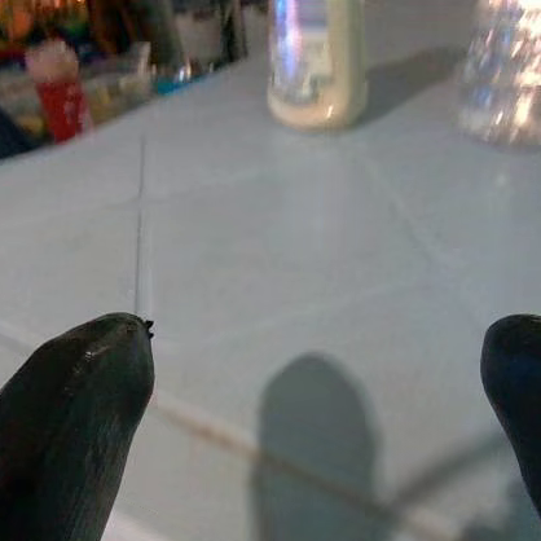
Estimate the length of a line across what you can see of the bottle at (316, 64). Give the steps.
Physical size ≈ 5.2 cm
Endpoints: (271, 64), (364, 64)
Size in the image = 364 - 271 = 93 px
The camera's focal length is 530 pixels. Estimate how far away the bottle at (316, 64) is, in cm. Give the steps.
Distance = focal length · physical size / size in the image = 530 · 5.2 / 93 = 29.6 cm
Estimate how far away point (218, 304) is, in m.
0.19
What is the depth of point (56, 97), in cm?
90.9
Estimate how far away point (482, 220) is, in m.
0.22
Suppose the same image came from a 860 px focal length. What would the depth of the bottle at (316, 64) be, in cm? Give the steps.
Distance = focal length · physical size / size in the image = 860 · 5.2 / 93 = 48.1 cm
